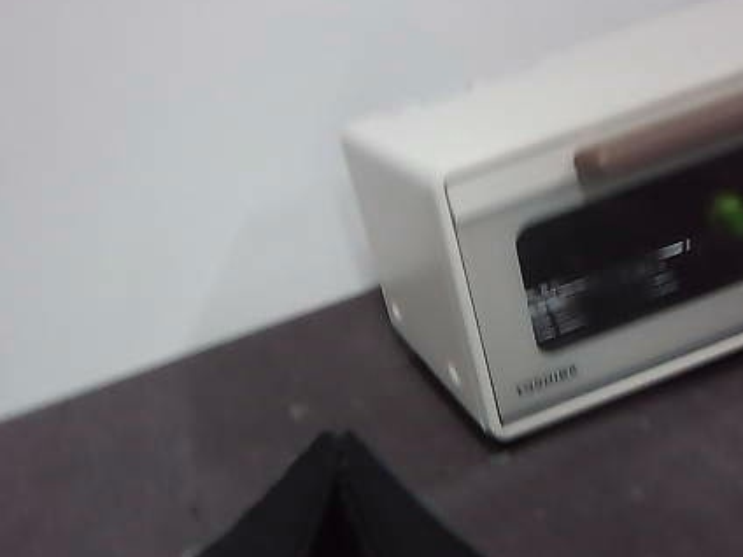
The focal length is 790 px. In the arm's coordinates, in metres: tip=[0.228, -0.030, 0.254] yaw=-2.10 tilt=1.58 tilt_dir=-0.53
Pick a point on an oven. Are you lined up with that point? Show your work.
Oven: pixel (638, 212)
Spot straight below the gripper: below the image
Offset right in the image: about 0.159 m
Offset up in the image: about 0.350 m
Image right, in the arm's axes = (cos(yaw), sin(yaw)) = (cos(-2.10), sin(-2.10)) = (-0.505, -0.863)
Image up, in the arm's axes = (-sin(yaw), cos(yaw)) = (0.863, -0.505)
Move = offset right * image right + offset up * image up = 0.159 * (-0.505, -0.863) + 0.350 * (0.863, -0.505) = (0.222, -0.314) m
Goal = tip + move = (0.228, -0.030) + (0.222, -0.314) = (0.450, -0.344) m
Length of the move = sqrt(0.222^2 + (-0.314)^2) = 0.385 m
Lined up (within 0.02 m)? 0.385 >= 0.02, so no
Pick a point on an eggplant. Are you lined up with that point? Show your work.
Eggplant: pixel (726, 212)
Spot straight below the gripper: below the image
Offset right in the image: about 0.214 m
Offset up in the image: about 0.366 m
Image right, in the arm's axes = (cos(yaw), sin(yaw)) = (cos(-2.10), sin(-2.10)) = (-0.505, -0.863)
Image up, in the arm's axes = (-sin(yaw), cos(yaw)) = (0.863, -0.505)
Move = offset right * image right + offset up * image up = 0.214 * (-0.505, -0.863) + 0.366 * (0.863, -0.505) = (0.208, -0.370) m
Goal = tip + move = (0.228, -0.030) + (0.208, -0.370) = (0.436, -0.400) m
Length of the move = sqrt(0.208^2 + (-0.370)^2) = 0.424 m
Lined up (within 0.02 m)? 0.424 >= 0.02, so no
